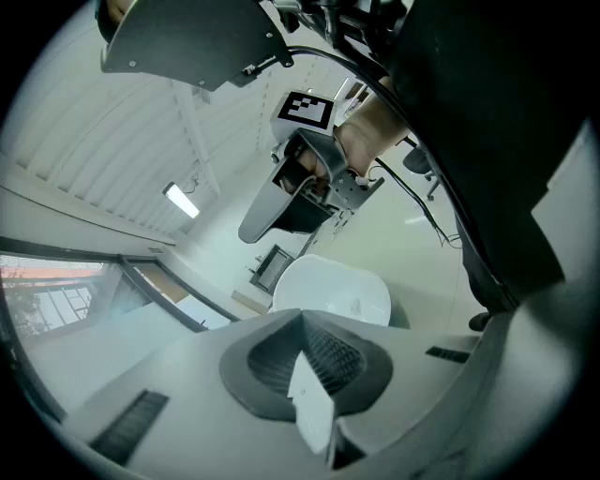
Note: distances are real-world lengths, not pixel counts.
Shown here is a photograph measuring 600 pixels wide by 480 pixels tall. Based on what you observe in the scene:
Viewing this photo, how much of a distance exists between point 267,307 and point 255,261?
1.24 metres

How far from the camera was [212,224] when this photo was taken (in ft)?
11.18

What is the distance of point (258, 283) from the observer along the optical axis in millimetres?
3367

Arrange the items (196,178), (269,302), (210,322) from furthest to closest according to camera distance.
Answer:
(269,302) > (196,178) > (210,322)

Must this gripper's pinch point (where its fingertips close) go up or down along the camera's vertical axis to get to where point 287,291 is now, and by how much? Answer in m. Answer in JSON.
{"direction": "down", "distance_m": 0.569}

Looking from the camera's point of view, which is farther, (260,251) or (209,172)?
(260,251)

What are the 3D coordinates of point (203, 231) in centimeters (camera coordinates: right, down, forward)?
(-251.0, -16.8, 330.4)

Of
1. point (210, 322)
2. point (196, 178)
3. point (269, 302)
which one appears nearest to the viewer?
point (210, 322)

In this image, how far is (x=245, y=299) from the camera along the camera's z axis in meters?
2.91

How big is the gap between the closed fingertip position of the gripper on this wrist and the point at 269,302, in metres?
3.75

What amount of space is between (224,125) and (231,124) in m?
0.18

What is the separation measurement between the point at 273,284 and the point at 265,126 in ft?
14.14

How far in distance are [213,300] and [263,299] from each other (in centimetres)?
132.8

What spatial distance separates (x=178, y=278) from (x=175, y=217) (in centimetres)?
138.3

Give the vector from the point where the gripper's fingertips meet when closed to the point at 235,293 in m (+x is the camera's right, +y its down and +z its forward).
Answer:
(-1.424, 1.205, 2.758)

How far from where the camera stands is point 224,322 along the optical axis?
6.769 feet

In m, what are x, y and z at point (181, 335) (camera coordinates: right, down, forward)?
(-1.347, 1.118, 1.135)

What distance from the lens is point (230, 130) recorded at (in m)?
2.40

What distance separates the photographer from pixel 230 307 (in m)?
2.45

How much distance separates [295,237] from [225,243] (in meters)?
1.92

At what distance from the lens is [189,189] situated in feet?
8.21

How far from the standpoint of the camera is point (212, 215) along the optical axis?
3449 millimetres

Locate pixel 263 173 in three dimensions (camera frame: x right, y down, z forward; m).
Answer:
(-1.103, -1.980, 4.105)

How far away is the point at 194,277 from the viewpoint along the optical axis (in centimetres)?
234.0

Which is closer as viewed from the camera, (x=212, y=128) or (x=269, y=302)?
(x=212, y=128)
